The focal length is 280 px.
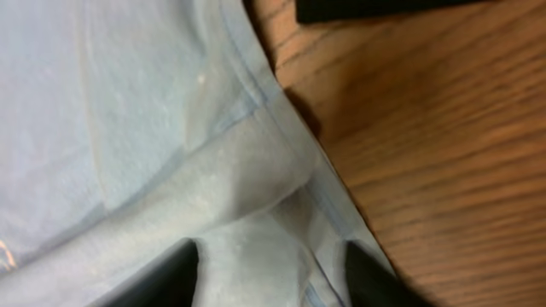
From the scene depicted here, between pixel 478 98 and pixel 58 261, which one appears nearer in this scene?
pixel 478 98

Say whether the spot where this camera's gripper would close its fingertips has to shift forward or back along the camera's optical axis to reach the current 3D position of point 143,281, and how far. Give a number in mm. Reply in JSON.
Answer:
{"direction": "back", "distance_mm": 32}

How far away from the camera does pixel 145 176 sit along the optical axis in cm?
15.5

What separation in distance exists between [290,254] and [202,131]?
0.082m

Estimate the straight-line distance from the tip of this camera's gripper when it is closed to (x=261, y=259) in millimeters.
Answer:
70

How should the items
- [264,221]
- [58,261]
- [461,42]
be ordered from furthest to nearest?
[58,261] → [264,221] → [461,42]

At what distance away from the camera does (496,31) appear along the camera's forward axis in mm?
102

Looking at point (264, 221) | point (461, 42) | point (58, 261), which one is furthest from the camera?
point (58, 261)

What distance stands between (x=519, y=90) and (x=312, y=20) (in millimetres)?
85

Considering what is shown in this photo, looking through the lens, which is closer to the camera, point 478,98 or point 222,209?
point 478,98

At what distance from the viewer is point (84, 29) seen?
0.436ft

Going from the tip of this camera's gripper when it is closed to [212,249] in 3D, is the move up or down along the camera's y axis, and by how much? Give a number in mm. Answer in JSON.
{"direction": "down", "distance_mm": 23}

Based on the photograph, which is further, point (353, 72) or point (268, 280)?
point (268, 280)

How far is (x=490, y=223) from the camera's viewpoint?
12.6cm

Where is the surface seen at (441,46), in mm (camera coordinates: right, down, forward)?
(67, -41, 107)

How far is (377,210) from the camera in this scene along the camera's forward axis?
135 mm

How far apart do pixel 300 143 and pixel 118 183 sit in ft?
0.360

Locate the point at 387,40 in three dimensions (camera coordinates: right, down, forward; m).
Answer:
(0.047, -0.045, 0.110)

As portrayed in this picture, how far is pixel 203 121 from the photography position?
0.135 metres

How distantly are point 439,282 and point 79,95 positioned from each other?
213 millimetres

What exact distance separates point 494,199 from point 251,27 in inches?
5.17

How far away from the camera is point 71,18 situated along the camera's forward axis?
0.435 ft

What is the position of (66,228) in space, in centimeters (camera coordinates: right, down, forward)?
(-13.6, 5.1, 18.3)

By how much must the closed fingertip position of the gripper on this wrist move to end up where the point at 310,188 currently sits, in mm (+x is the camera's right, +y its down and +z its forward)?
(20, -17, 42)

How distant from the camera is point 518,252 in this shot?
128 millimetres

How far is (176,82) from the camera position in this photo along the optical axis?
0.433ft

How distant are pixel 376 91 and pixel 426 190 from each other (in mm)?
52
